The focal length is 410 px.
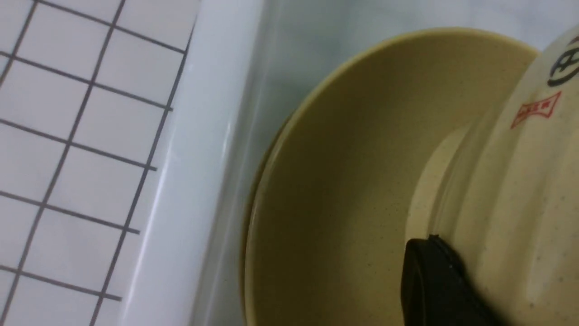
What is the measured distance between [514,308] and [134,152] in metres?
0.238

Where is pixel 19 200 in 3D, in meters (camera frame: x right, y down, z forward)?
(-0.162, 0.019, 0.243)

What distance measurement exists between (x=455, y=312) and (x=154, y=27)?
0.258m

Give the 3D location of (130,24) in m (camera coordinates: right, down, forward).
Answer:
(-0.106, -0.093, 0.268)

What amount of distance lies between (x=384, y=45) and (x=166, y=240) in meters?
0.117

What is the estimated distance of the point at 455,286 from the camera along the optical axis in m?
0.094

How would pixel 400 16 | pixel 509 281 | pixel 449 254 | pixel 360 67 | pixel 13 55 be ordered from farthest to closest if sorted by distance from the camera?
pixel 400 16
pixel 13 55
pixel 360 67
pixel 449 254
pixel 509 281

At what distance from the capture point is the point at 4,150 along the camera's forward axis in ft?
0.797

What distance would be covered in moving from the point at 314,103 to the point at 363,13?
0.593 ft

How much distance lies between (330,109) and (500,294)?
102 mm

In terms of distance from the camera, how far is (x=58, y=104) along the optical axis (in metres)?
0.253

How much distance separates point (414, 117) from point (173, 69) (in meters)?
0.166

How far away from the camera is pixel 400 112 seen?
19.9 centimetres

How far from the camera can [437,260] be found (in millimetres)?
104

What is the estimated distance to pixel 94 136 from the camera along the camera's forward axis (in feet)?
0.837

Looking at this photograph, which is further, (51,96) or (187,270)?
(51,96)

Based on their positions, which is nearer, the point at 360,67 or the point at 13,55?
the point at 360,67

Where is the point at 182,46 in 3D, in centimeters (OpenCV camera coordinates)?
(-7.5, -8.3, 28.0)

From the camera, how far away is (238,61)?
0.129 meters

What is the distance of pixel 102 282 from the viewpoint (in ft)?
0.830

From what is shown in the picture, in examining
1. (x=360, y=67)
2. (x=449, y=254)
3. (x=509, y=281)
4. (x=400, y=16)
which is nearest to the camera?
(x=509, y=281)

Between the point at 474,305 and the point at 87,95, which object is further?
the point at 87,95

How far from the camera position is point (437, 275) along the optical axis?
0.099 meters
